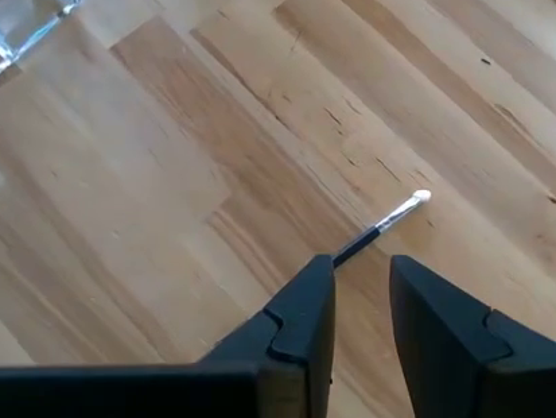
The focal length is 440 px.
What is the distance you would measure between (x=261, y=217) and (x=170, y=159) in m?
0.062

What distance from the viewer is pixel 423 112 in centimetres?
25.9

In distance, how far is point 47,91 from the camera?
26.3 cm

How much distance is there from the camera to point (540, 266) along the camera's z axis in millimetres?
236

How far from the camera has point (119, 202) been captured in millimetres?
247

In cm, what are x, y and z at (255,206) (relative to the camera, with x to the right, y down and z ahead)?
(-1.2, -0.1, 24.6)

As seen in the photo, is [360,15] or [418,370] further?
[360,15]

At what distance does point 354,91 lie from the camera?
263 millimetres

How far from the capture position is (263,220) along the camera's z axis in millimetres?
244

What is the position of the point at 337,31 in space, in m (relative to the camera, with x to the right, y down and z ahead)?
(0.038, -0.114, 0.273)

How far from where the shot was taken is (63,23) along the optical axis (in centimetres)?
27.4

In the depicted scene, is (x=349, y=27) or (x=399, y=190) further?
(x=349, y=27)

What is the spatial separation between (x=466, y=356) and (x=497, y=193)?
217 millimetres

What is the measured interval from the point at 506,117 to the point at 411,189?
0.267ft

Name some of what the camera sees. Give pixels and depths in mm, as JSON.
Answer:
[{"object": "pale-tipped brush", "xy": [383, 224], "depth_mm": 242}]

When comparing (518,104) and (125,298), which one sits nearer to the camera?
(125,298)

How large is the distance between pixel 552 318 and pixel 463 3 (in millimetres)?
210

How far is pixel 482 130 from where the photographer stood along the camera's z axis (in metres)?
0.256
